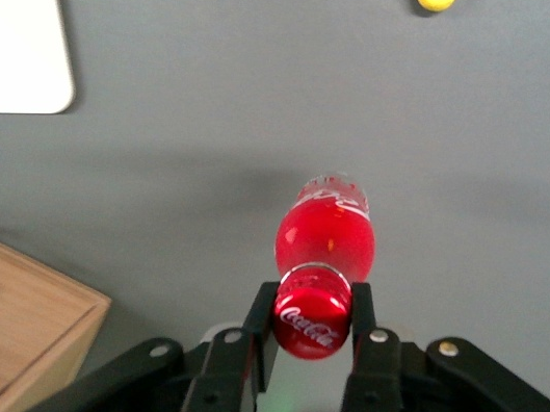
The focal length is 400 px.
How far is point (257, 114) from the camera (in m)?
0.501
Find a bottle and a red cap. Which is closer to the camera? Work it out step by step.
Bottle: at (324, 239), depth ≈ 16.5 cm
Red cap: at (313, 300), depth ≈ 11.9 cm
Comparison: 11.9 < 16.5
Closer to the camera: red cap
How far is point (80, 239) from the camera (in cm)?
55.2
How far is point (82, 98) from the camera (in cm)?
49.8
